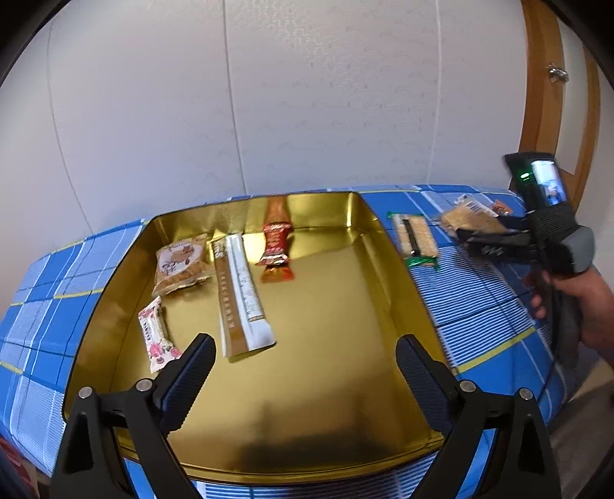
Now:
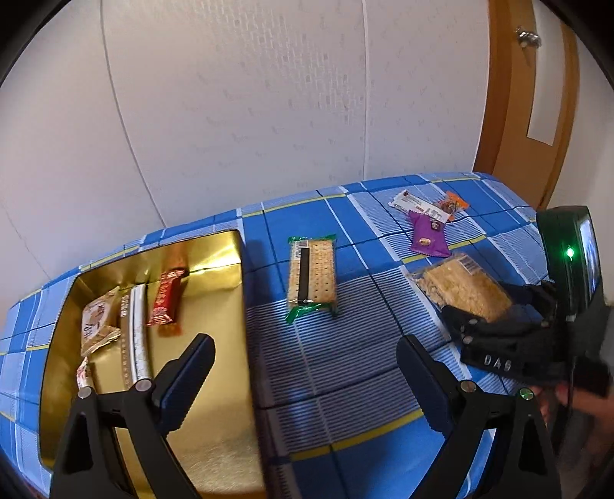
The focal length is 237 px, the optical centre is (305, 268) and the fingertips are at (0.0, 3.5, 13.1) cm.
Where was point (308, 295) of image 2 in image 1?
[419, 250]
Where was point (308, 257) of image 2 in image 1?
[409, 226]
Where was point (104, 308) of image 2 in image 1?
[193, 247]
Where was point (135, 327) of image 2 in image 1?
[239, 266]
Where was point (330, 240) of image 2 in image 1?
[422, 217]
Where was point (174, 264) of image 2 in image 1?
[278, 218]
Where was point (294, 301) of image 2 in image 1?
[409, 253]
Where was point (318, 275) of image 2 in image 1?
[422, 238]
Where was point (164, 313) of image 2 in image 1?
[281, 253]
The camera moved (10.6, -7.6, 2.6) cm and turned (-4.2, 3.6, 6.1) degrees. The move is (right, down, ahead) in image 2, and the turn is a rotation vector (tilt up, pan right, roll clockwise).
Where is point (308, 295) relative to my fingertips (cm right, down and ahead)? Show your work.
Same point in image 1: (419, 250)
Lens distortion: too large to triangulate
Estimated depth ~ 22.1 cm
Right of the camera = (x - centre x) * depth / focal length = (308 - 305) * 22.1 / 237 = 0.3 cm
Down from the camera = (y - centre y) * depth / focal length = (295 - 268) * 22.1 / 237 = 2.5 cm
From the fingertips = (right, down, depth) - fingertips = (0.3, 2.5, 22.1) - (0.0, 3.5, 13.1) = (0.3, -1.0, 9.0) cm
Between the fingers? no
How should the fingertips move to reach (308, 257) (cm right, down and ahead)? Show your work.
Same point in image 1: (409, 226)
Lens distortion: too large to triangulate
Estimated depth ~ 25.4 cm
Right of the camera = (x - centre x) * depth / focal length = (308 - 305) * 25.4 / 237 = 0.3 cm
Down from the camera = (y - centre y) * depth / focal length = (257 - 268) * 25.4 / 237 = -1.2 cm
From the fingertips = (right, down, depth) - fingertips = (0.3, -1.2, 25.4) - (0.0, 3.5, 13.1) = (0.3, -4.7, 12.3) cm
Between the fingers? no
